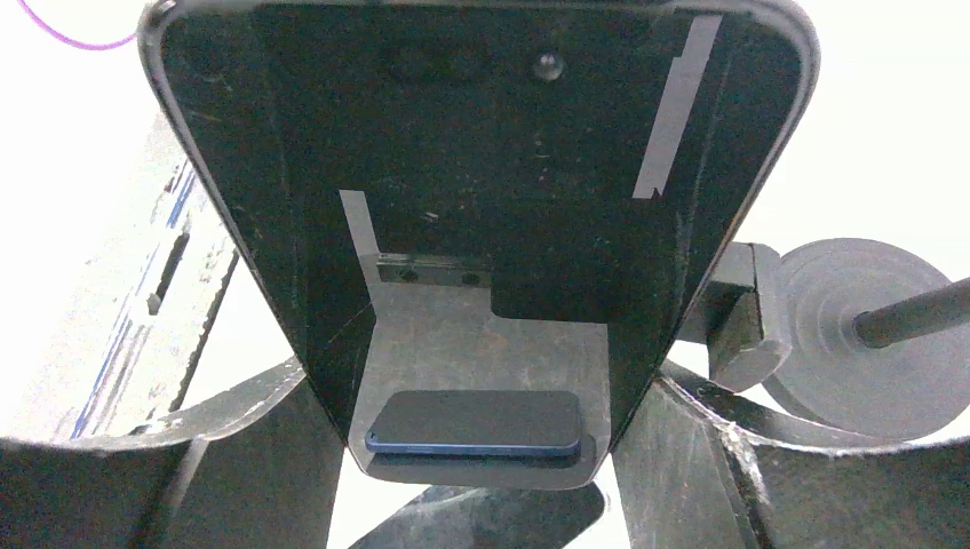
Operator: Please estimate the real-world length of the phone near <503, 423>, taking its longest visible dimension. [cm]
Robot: A ruler laid along the phone near <503, 423> would read about 4.9 cm.
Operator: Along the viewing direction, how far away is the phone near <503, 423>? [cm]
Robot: Looking through the camera, the phone near <503, 423> is about 11.4 cm away.
